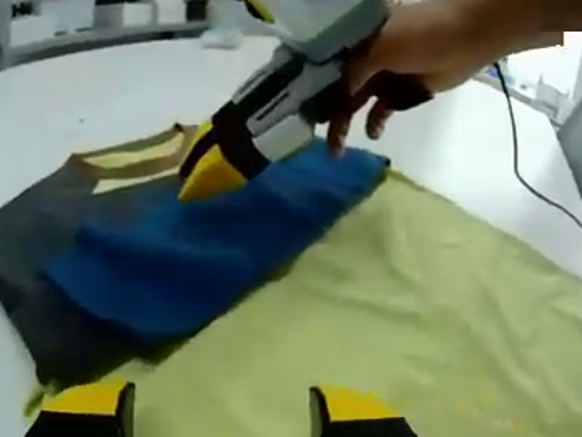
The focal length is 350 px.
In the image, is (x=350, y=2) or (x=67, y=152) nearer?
(x=350, y=2)

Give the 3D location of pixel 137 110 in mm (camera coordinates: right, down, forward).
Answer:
(-188, -138, 398)

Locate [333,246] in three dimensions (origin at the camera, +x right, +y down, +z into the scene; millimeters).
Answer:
(28, 19, 235)

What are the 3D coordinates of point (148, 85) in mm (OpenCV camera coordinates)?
(-218, -215, 501)

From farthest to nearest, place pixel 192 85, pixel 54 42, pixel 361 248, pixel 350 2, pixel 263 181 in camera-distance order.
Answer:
pixel 54 42
pixel 192 85
pixel 263 181
pixel 361 248
pixel 350 2

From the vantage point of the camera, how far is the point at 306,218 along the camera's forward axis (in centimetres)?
25.0

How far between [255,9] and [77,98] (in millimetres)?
382

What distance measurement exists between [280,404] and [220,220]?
128 mm

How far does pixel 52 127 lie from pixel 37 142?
0.149 feet

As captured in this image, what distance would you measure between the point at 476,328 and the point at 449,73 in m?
0.166

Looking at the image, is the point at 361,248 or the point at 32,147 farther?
the point at 32,147

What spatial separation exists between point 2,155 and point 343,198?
335 millimetres

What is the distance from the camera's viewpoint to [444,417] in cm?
14.1

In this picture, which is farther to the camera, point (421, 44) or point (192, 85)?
point (192, 85)

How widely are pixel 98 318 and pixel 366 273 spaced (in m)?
0.157

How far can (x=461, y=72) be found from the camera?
0.691ft

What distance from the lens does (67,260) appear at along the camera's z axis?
0.549 ft

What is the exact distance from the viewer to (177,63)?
26.22 inches

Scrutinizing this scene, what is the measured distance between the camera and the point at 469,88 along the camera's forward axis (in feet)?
3.913

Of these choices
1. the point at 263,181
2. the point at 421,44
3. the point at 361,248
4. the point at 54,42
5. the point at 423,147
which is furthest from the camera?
the point at 54,42

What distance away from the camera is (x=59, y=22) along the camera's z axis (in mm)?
1590

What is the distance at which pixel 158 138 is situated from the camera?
322 millimetres

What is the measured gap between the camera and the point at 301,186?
28.4cm
